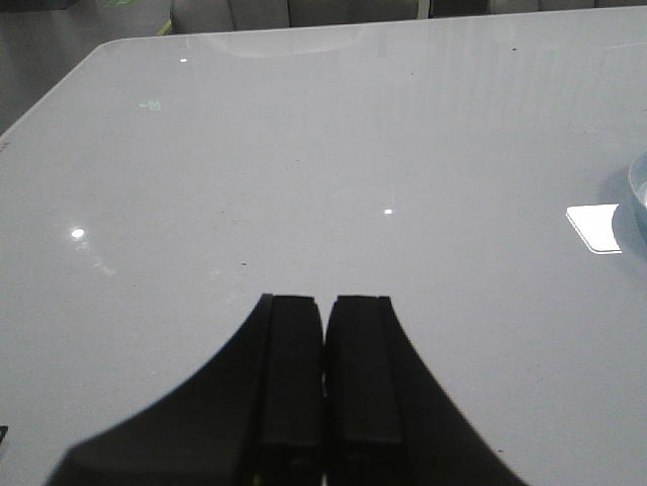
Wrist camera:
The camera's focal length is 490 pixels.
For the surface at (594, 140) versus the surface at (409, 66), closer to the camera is the surface at (594, 140).
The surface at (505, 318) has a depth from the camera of 30.0 cm.
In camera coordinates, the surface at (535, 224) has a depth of 37.1 cm.
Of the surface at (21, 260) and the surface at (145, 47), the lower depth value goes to the surface at (21, 260).
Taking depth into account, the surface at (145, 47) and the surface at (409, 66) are 42.7 cm apart.
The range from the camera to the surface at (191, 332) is 30.5 cm.
